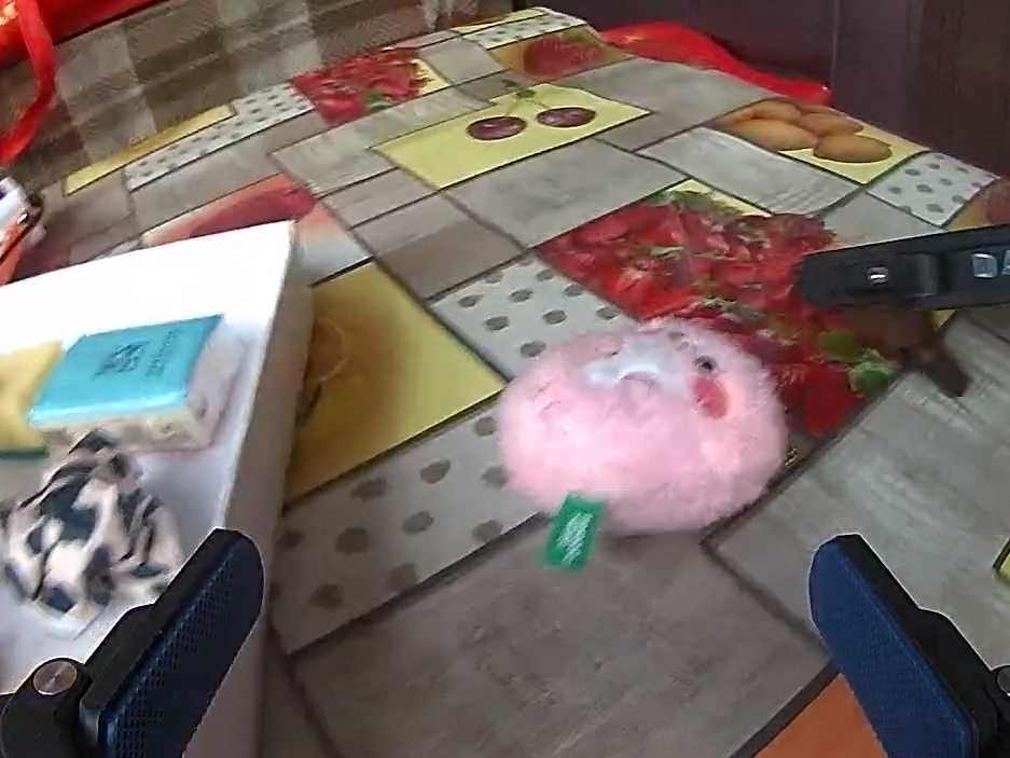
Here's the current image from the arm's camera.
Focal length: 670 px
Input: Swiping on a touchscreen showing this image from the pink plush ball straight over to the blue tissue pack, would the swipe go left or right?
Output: left
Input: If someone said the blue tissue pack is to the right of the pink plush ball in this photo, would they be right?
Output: no
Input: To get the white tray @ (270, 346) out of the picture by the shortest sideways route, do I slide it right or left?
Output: left
